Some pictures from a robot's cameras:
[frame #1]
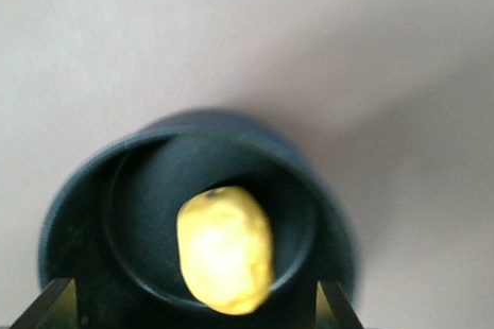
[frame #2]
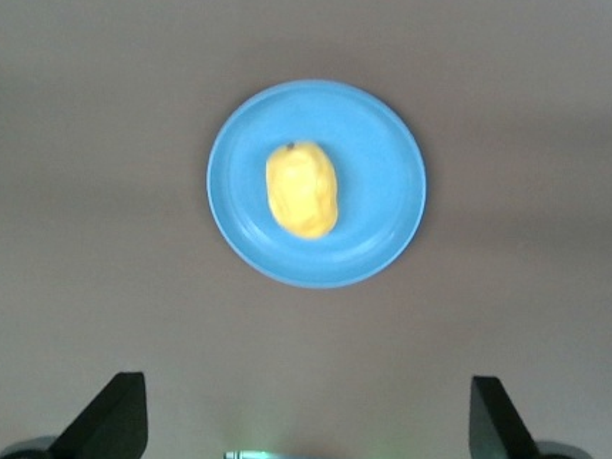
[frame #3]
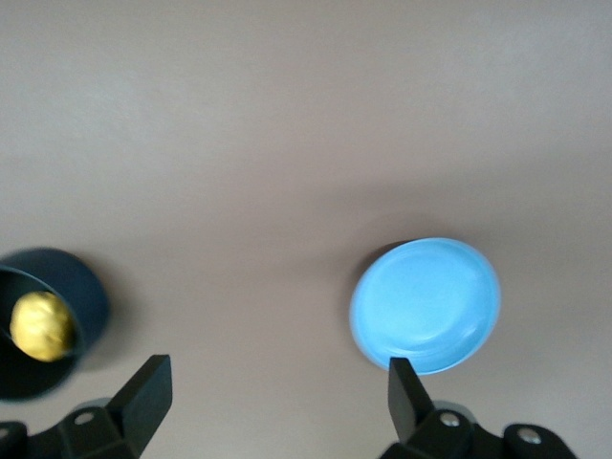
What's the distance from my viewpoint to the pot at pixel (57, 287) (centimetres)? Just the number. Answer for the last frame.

40.6

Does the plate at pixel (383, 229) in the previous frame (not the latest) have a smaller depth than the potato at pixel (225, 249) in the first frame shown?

No.

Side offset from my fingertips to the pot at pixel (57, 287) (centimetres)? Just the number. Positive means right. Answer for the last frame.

-26.4

